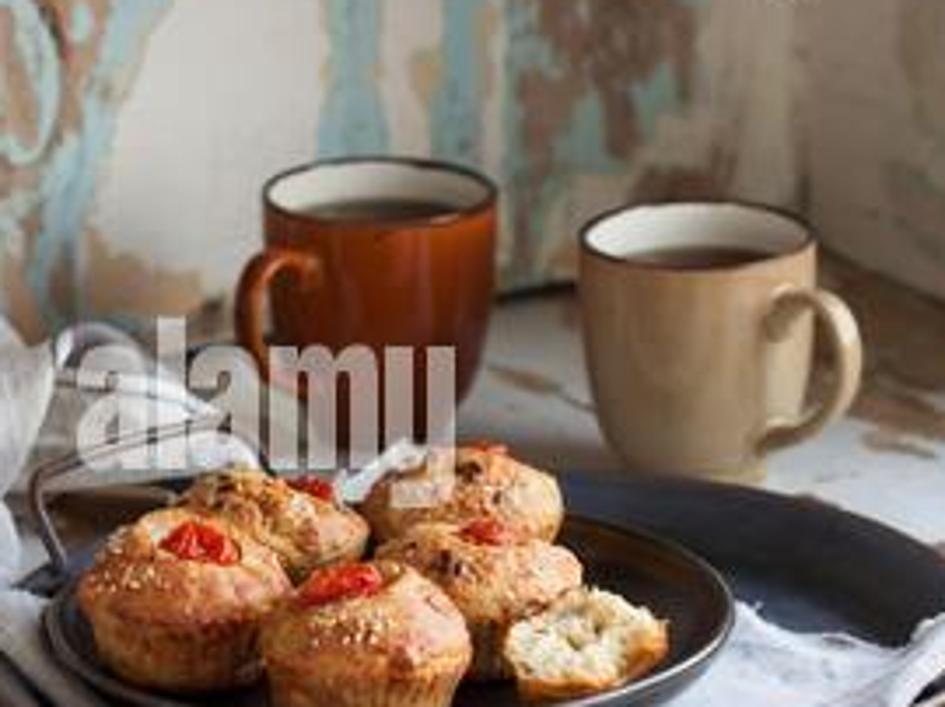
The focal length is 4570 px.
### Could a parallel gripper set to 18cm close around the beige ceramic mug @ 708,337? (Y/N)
Y.

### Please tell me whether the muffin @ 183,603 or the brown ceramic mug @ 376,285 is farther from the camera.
The brown ceramic mug.

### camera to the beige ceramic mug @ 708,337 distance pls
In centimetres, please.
~163.0cm.

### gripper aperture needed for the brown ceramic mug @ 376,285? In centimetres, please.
~9.7cm.

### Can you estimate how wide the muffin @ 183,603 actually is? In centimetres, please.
~6.7cm.

